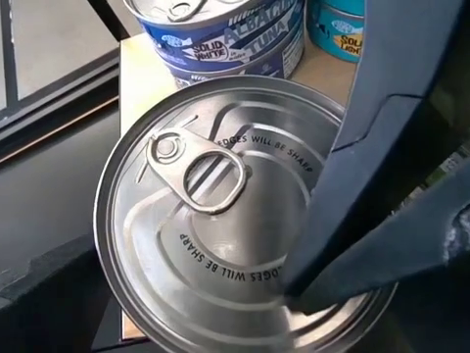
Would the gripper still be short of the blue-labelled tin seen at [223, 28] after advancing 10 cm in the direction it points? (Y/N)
N

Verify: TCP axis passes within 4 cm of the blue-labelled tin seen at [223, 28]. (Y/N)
N

